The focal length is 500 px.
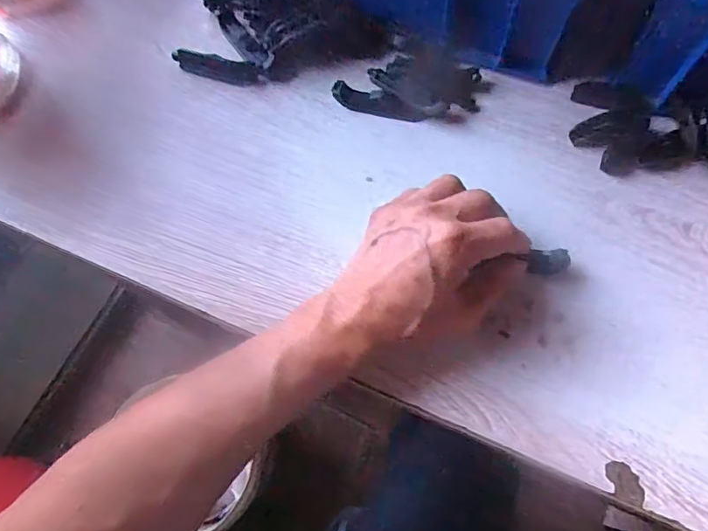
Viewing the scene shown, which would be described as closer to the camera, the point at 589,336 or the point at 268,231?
the point at 589,336

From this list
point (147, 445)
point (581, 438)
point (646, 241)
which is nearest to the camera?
point (147, 445)

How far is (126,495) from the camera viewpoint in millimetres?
266

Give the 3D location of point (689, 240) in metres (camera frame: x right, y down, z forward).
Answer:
(0.246, -0.018, 0.360)

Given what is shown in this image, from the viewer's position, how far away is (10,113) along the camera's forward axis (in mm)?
442

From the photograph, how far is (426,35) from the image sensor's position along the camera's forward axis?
39.2 cm

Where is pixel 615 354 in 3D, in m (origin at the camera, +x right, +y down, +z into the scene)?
(0.177, 0.060, 0.333)

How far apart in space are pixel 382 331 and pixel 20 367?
730 millimetres

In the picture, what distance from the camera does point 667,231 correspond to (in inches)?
14.30

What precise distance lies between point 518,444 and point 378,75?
0.980 feet

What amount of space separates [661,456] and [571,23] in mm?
315

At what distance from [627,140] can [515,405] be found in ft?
0.731

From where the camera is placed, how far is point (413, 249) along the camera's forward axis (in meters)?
0.292

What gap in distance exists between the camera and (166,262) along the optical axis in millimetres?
375

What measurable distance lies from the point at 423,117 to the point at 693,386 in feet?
0.894

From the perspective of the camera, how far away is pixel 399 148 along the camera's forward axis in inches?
15.41

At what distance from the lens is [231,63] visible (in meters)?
0.426

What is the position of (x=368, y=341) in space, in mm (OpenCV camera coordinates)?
(9, 45, 297)

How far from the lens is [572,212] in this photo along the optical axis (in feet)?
1.193

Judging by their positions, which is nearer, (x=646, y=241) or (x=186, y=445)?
(x=186, y=445)

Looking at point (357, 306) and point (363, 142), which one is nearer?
point (357, 306)

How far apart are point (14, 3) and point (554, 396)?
56.1 cm

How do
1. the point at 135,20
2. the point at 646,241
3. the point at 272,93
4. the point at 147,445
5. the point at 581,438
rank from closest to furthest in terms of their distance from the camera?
1. the point at 147,445
2. the point at 581,438
3. the point at 646,241
4. the point at 272,93
5. the point at 135,20
